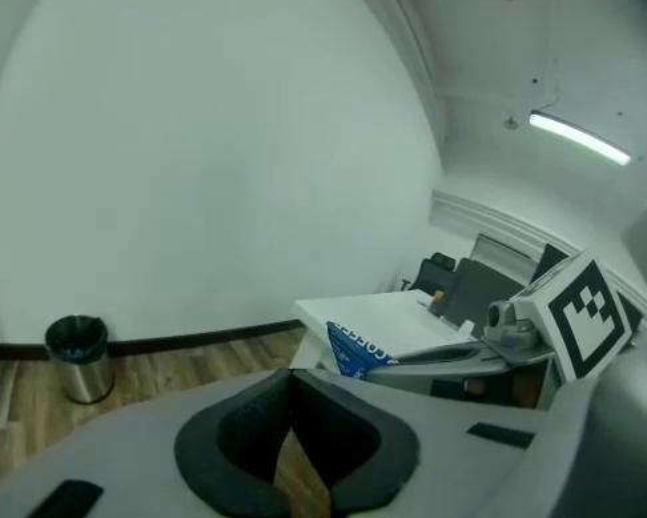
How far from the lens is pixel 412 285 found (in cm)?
282.5

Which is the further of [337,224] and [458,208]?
[458,208]

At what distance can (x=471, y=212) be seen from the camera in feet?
9.75

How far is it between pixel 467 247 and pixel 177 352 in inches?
160.67

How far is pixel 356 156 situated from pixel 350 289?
1.27 m

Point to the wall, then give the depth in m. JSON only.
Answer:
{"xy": [195, 131], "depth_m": 0.621}

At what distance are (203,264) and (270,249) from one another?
1.330 ft

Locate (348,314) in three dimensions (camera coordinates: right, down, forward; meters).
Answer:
(0.053, 0.117, 0.416)

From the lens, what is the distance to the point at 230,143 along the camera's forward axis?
0.75 meters

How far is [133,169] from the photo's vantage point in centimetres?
50.3

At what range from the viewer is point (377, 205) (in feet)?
6.13

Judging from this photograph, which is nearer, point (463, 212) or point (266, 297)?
point (266, 297)

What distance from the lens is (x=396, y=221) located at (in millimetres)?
2306

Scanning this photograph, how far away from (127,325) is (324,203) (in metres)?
1.33

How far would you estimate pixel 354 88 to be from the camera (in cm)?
113.9

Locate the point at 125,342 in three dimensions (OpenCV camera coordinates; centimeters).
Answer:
(-93.2, 40.1, 63.3)

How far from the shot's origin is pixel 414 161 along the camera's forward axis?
218.9 cm

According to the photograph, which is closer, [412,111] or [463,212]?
[412,111]
